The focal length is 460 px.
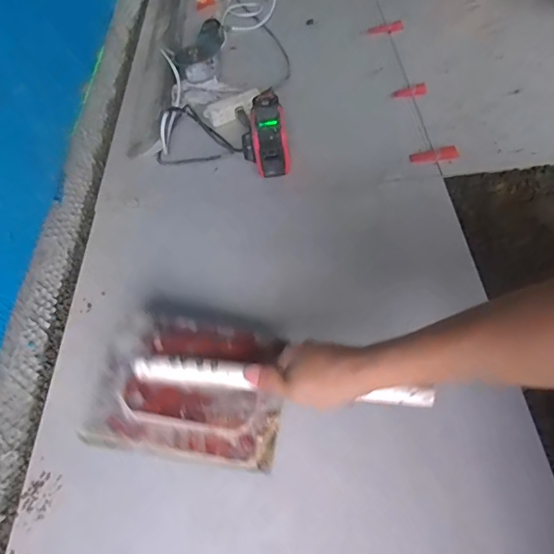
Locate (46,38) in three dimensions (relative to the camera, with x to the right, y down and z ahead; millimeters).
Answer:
(-390, -404, 776)

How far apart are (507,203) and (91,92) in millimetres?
819

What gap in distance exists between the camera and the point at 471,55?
3.178ft

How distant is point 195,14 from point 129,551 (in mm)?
1265

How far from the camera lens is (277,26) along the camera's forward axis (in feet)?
3.801

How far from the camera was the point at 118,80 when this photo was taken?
3.494 feet

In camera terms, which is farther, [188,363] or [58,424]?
[58,424]

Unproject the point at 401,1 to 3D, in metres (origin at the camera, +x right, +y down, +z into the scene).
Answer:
(0.334, -0.737, 1.224)

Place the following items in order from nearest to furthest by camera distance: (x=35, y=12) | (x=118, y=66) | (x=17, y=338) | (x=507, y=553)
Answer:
(x=507, y=553) → (x=17, y=338) → (x=35, y=12) → (x=118, y=66)

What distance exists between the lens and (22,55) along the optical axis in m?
0.697

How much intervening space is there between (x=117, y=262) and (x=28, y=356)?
8.65 inches

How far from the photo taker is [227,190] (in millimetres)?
842

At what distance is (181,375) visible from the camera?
1.702 feet

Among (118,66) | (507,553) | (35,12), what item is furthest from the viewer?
(118,66)

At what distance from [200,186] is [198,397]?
46.0 cm

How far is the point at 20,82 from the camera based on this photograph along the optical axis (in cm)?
67.2

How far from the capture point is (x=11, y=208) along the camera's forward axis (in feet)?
1.995

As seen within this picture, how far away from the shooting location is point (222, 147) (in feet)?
2.837

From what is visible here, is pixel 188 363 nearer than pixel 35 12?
Yes

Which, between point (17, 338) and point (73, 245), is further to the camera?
point (73, 245)

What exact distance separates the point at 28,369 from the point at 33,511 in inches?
7.04

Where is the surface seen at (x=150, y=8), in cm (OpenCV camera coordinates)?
(-36.8, -77.9, 132.9)

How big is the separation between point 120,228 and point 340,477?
1.849 feet
